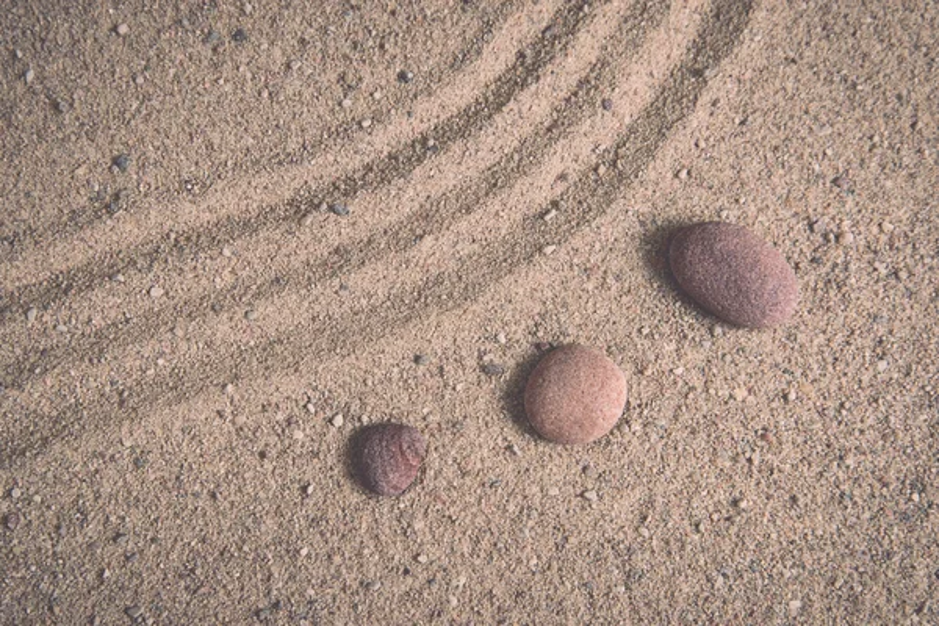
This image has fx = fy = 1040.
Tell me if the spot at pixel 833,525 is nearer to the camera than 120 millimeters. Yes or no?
No.
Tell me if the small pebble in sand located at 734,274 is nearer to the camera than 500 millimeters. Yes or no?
Yes.
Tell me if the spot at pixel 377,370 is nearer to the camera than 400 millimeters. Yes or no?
Yes.
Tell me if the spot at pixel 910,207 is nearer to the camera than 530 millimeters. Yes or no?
Yes.
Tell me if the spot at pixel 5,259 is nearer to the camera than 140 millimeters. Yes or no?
No.
